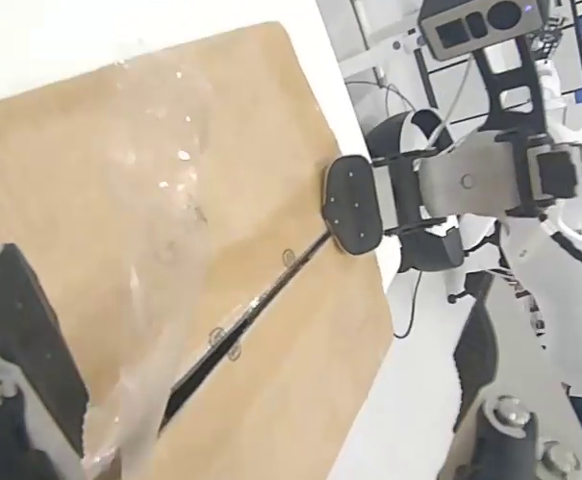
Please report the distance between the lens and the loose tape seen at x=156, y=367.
165 mm
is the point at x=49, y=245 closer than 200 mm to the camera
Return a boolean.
true
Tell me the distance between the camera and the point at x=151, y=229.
173 mm
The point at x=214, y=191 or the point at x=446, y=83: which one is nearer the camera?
the point at x=214, y=191
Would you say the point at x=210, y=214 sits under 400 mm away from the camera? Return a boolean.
true
